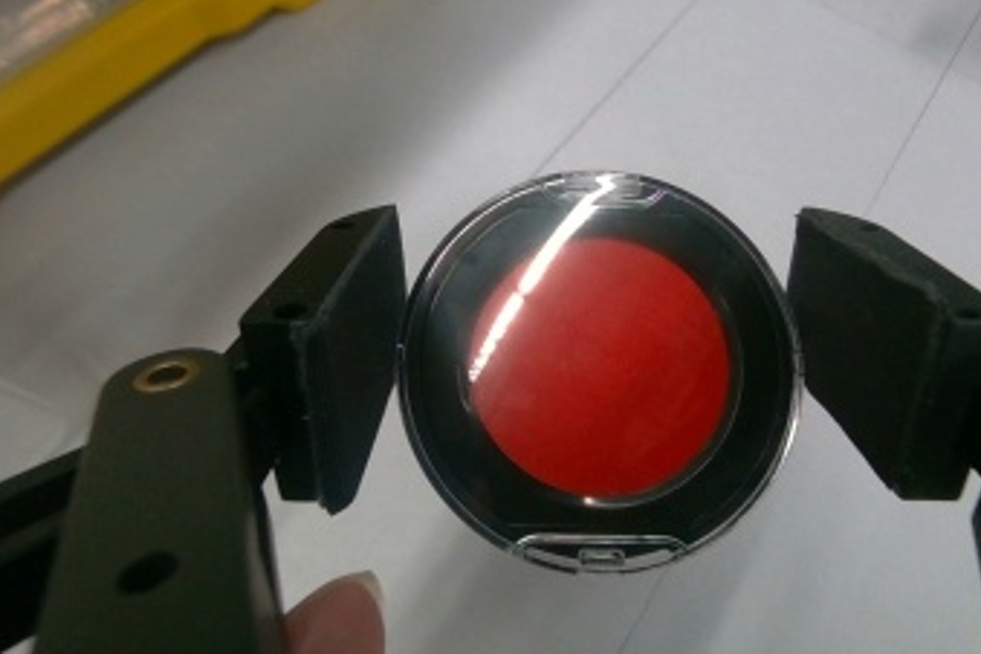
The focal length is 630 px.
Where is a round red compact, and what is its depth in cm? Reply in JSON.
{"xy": [600, 371], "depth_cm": 8.9}
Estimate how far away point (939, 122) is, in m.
0.222
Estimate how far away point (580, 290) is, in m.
0.092
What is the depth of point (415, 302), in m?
0.091
